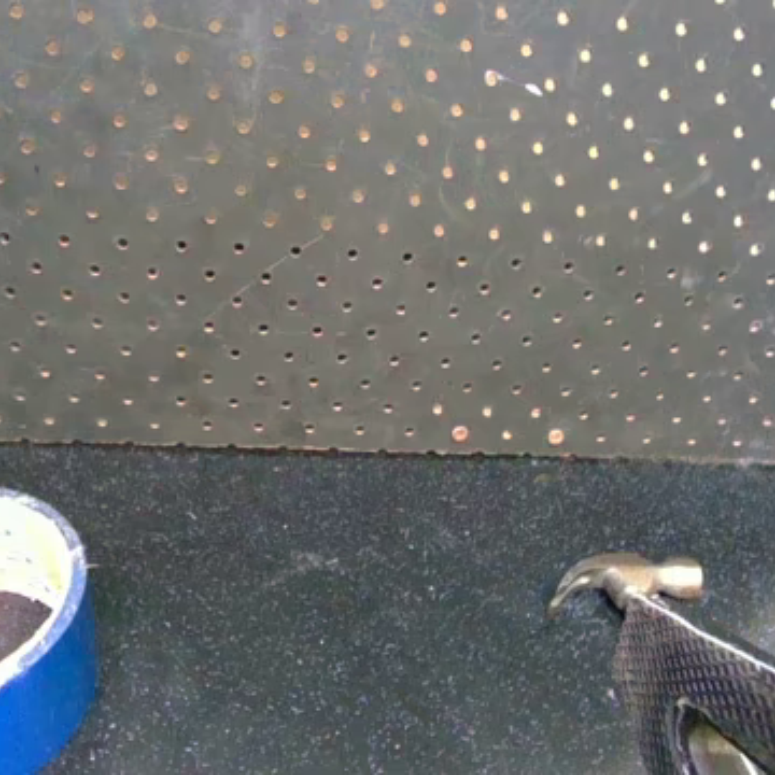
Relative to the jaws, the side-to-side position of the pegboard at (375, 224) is 17 mm to the right.
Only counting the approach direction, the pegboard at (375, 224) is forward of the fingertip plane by 232 mm.
